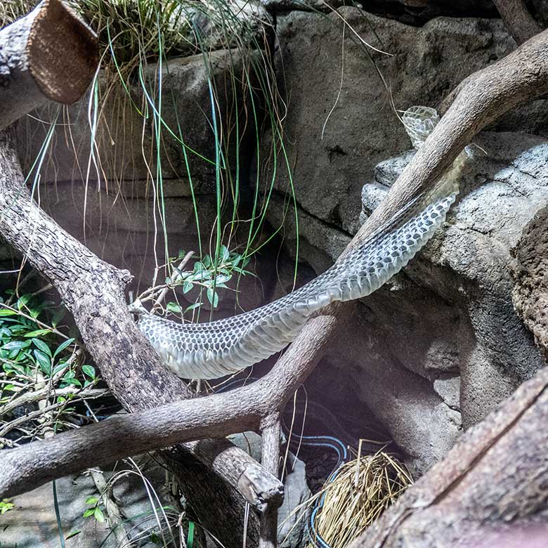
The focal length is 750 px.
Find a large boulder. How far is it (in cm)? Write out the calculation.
Location: (449, 306)
Opposite edges: (402, 447), (511, 135)
Size in the image = √((511 − 402)² + (447 − 135)²) = 330 px
True size ≈ 45.5 cm
Distance from the camera = focal length × true size ÷ size in the image = 750 × 45.5 ÷ 330 = 103.4 cm
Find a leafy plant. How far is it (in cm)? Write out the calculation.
Location: (197, 279)
Opposite edges: (141, 303), (249, 259)
Size in the image = √((249 − 141)² + (303 − 259)²) = 117 px
True size ≈ 18.7 cm
Distance from the camera = focal length × true size ÷ size in the image = 750 × 18.7 ÷ 117 = 119.9 cm
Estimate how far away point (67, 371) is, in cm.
121.7
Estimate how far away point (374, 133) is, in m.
1.190
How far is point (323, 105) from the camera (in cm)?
123.6
